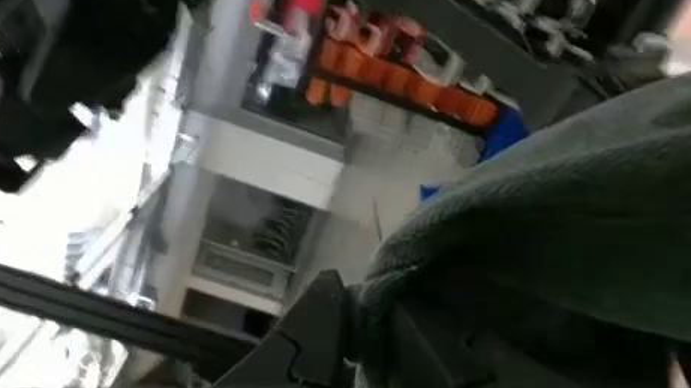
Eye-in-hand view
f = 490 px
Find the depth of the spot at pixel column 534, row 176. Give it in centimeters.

10.2 cm

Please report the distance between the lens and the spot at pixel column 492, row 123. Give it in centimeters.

255.8 cm

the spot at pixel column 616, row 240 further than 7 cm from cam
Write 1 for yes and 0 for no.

1

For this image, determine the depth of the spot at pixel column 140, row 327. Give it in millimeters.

488 mm

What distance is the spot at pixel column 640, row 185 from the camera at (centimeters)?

10.5 cm

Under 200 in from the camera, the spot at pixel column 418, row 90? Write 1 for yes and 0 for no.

1

